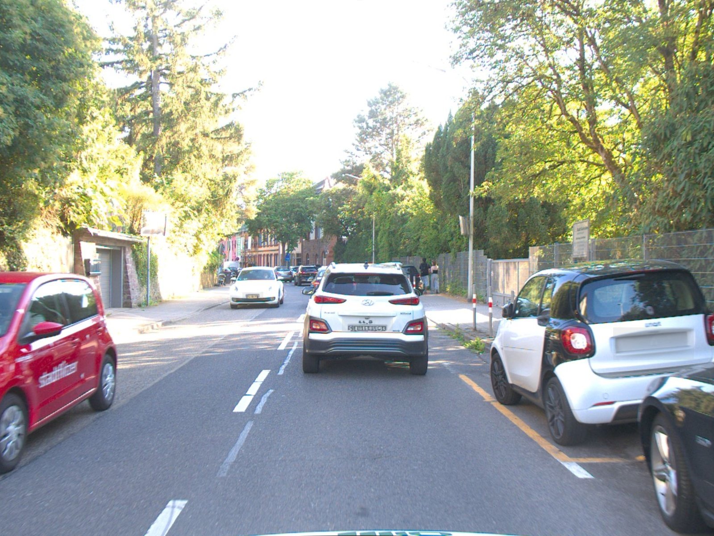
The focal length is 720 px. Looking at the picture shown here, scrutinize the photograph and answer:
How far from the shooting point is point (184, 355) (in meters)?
13.0

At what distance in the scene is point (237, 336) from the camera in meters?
16.2

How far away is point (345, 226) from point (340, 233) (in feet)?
3.47

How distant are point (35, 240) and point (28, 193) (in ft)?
7.07

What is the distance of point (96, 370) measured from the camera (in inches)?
294

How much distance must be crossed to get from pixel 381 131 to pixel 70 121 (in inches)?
2150

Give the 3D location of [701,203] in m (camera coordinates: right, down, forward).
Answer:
(5.34, -0.94, 11.17)

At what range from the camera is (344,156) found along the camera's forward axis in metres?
65.3

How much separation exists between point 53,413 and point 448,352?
8.35m

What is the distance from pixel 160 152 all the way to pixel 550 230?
60.2 ft

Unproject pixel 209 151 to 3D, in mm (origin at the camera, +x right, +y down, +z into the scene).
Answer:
(-7822, -5926, 38291)

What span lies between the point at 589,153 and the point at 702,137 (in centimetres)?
763

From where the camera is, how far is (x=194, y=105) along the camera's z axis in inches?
1423

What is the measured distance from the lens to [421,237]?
135 ft

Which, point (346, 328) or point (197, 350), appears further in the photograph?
point (197, 350)

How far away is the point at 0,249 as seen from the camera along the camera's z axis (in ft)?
45.8

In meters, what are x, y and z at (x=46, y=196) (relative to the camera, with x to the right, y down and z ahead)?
(-6.86, -1.51, 15.90)

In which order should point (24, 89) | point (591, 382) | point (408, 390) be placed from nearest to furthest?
1. point (591, 382)
2. point (408, 390)
3. point (24, 89)

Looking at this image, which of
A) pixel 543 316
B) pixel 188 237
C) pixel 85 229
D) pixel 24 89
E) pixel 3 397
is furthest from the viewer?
pixel 188 237

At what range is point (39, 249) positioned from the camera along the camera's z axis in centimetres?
1622

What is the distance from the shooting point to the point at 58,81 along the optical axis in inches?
505

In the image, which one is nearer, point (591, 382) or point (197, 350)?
point (591, 382)

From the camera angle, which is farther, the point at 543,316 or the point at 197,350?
the point at 197,350
